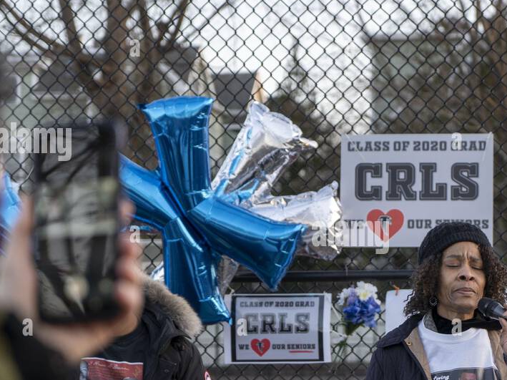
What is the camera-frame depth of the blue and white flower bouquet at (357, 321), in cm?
429.7
